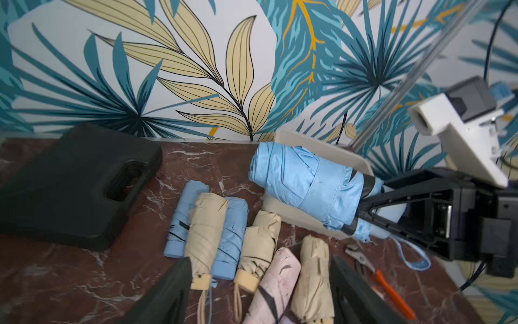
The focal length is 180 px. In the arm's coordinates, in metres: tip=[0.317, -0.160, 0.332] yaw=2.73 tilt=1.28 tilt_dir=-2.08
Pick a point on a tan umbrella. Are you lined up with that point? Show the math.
Tan umbrella: at (207, 224)
Going straight down, the gripper lands: below the picture
Offset right in the picture: about -0.020 m
Offset up in the picture: about 0.141 m
Picture right, in the arm's axes = (cos(yaw), sin(yaw)) = (cos(2.73), sin(2.73)) = (-0.916, 0.400)
Picture up, in the arm's axes = (-sin(yaw), cos(yaw)) = (-0.400, -0.916)
Move = offset right * picture right + offset up * picture up = -0.020 * (-0.916, 0.400) + 0.141 * (-0.400, -0.916) = (-0.038, -0.137) m
Goal = tip + move = (0.317, -0.160) + (-0.038, -0.137) = (0.279, -0.297) m
Distance to move = sqrt((-0.038)^2 + (-0.137)^2) = 0.142 m
Lined up (within 0.02 m)? 0.142 >= 0.02, so no
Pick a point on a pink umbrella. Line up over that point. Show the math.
Pink umbrella: at (277, 280)
Going straight down, the gripper lands: below the picture
Offset right in the picture: about 0.132 m
Offset up in the picture: about 0.067 m
Picture right, in the arm's axes = (cos(yaw), sin(yaw)) = (cos(2.73), sin(2.73)) = (-0.916, 0.400)
Picture up, in the arm's axes = (-sin(yaw), cos(yaw)) = (-0.400, -0.916)
Move = offset right * picture right + offset up * picture up = 0.132 * (-0.916, 0.400) + 0.067 * (-0.400, -0.916) = (-0.148, -0.009) m
Goal = tip + move = (0.317, -0.160) + (-0.148, -0.009) = (0.169, -0.169) m
Distance to move = sqrt((-0.148)^2 + (-0.009)^2) = 0.148 m
Lined up already (within 0.02 m)? 0.148 >= 0.02, so no
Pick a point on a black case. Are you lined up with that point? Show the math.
Black case: at (70, 190)
Going straight down, the gripper lands: below the picture
Offset right in the picture: about -0.266 m
Offset up in the picture: about 0.163 m
Picture right, in the arm's axes = (cos(yaw), sin(yaw)) = (cos(2.73), sin(2.73)) = (-0.916, 0.400)
Picture up, in the arm's axes = (-sin(yaw), cos(yaw)) = (-0.400, -0.916)
Move = offset right * picture right + offset up * picture up = -0.266 * (-0.916, 0.400) + 0.163 * (-0.400, -0.916) = (0.178, -0.256) m
Goal = tip + move = (0.317, -0.160) + (0.178, -0.256) = (0.495, -0.416) m
Distance to move = sqrt(0.178^2 + (-0.256)^2) = 0.312 m
Lined up (within 0.02 m)? 0.312 >= 0.02, so no
